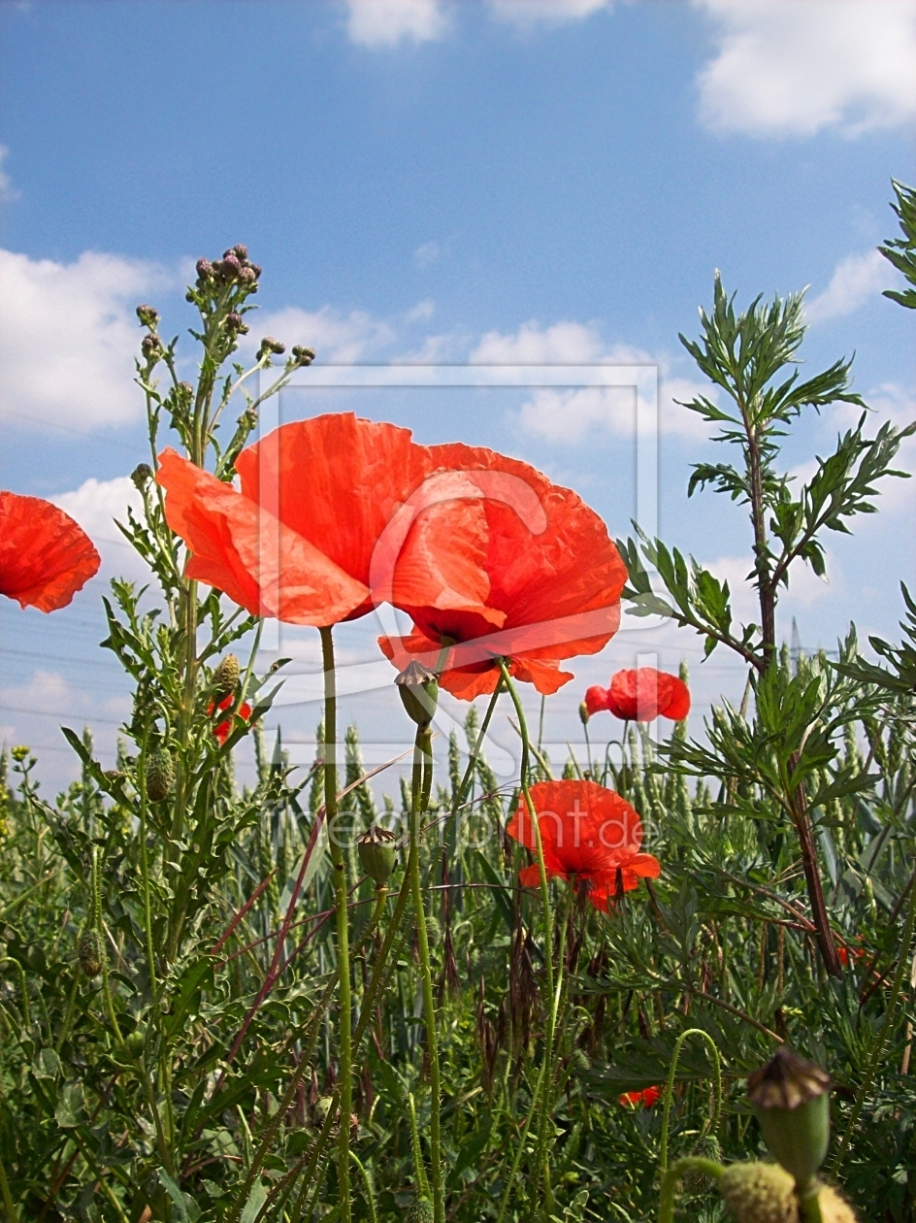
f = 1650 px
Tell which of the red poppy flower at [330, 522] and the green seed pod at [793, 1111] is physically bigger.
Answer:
red poppy flower
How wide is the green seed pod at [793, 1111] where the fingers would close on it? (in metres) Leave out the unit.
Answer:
0.010
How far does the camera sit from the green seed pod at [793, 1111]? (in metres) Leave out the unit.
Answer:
0.231
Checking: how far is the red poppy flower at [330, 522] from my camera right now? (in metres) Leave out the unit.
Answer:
0.351
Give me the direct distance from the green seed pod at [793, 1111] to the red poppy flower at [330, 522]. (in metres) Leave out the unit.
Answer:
0.167
